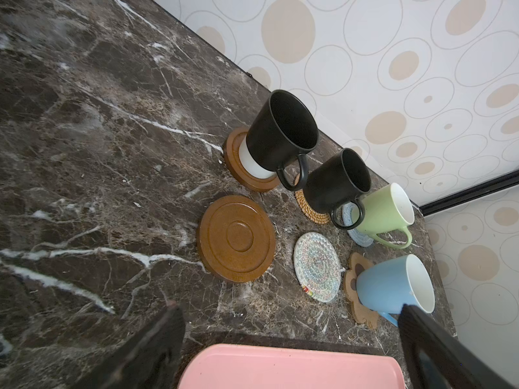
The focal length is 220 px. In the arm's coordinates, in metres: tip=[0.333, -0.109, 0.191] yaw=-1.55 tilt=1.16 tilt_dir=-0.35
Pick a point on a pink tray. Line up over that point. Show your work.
Pink tray: pixel (228, 366)
Going straight down, the gripper lands at: (171, 333)
Offset right in the picture ≈ 0.062 m
Offset up in the picture ≈ -0.028 m
Picture right, in the arm's axes = (cos(yaw), sin(yaw)) = (cos(-1.55), sin(-1.55)) = (0.021, -1.000)
Picture up, in the arm's axes = (-sin(yaw), cos(yaw)) = (1.000, 0.021)
Move = offset right × picture right + offset up × picture up = 0.062 × (0.021, -1.000) + (-0.028) × (1.000, 0.021) = (-0.027, -0.063) m
New position = tip + move = (0.333, -0.109) + (-0.027, -0.063) = (0.306, -0.172) m
Length of the move = √((-0.027)² + (-0.063)²) = 0.069 m
Lined up before the move (within 0.02 m)? 0.069 ≥ 0.02, so no
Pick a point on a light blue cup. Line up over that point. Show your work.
Light blue cup: pixel (395, 282)
Going straight down, the gripper lands at: (171, 333)
Offset right in the picture ≈ 0.282 m
Offset up in the picture ≈ 0.062 m
Picture right, in the arm's axes = (cos(yaw), sin(yaw)) = (cos(-1.55), sin(-1.55)) = (0.021, -1.000)
Picture up, in the arm's axes = (-sin(yaw), cos(yaw)) = (1.000, 0.021)
Move = offset right × picture right + offset up × picture up = 0.282 × (0.021, -1.000) + 0.062 × (1.000, 0.021) = (0.068, -0.281) m
New position = tip + move = (0.333, -0.109) + (0.068, -0.281) = (0.401, -0.390) m
Length of the move = √(0.068² + (-0.281)²) = 0.289 m
Lined up before the move (within 0.02 m)? 0.289 ≥ 0.02, so no
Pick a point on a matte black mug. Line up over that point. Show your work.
Matte black mug: pixel (337, 184)
Going straight down, the gripper lands at: (171, 333)
Offset right in the picture ≈ 0.179 m
Offset up in the picture ≈ 0.196 m
Picture right, in the arm's axes = (cos(yaw), sin(yaw)) = (cos(-1.55), sin(-1.55)) = (0.021, -1.000)
Picture up, in the arm's axes = (-sin(yaw), cos(yaw)) = (1.000, 0.021)
Move = offset right × picture right + offset up × picture up = 0.179 × (0.021, -1.000) + 0.196 × (1.000, 0.021) = (0.200, -0.175) m
New position = tip + move = (0.333, -0.109) + (0.200, -0.175) = (0.533, -0.284) m
Length of the move = √(0.200² + (-0.175)²) = 0.266 m
Lined up before the move (within 0.02 m)? 0.266 ≥ 0.02, so no
